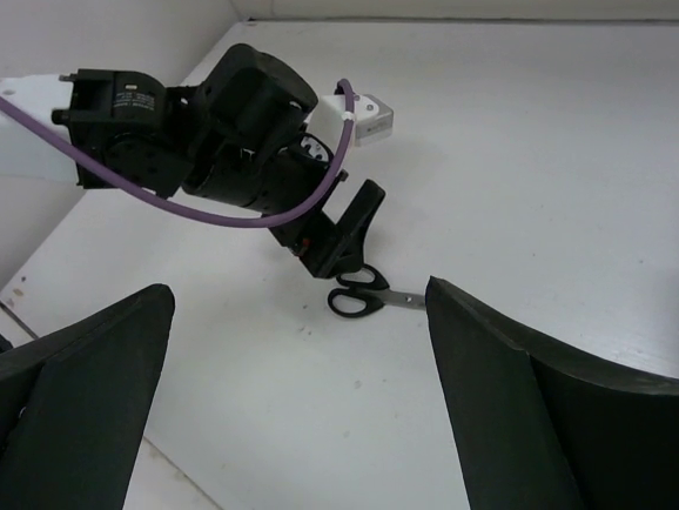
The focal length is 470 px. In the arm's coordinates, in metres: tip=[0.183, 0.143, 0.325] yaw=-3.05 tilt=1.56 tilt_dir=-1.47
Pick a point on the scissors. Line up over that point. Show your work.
Scissors: pixel (374, 293)
Where the gripper would land: (452, 478)
Gap right in the image ~ -0.047 m
Gap up in the image ~ 0.178 m
Image right, in the arm's axes = (cos(yaw), sin(yaw)) = (cos(-3.05), sin(-3.05)) = (-0.996, -0.091)
Image up, in the arm's axes = (-sin(yaw), cos(yaw)) = (0.091, -0.996)
Move = gap right * image right + gap up * image up = -0.047 * (-0.996, -0.091) + 0.178 * (0.091, -0.996) = (0.063, -0.173) m
New position = tip + move = (0.183, 0.143) + (0.063, -0.173) = (0.246, -0.030) m
Length of the move = sqrt(0.063**2 + (-0.173)**2) = 0.184 m
Lined up to begin with (within 0.02 m)? 0.184 >= 0.02, so no
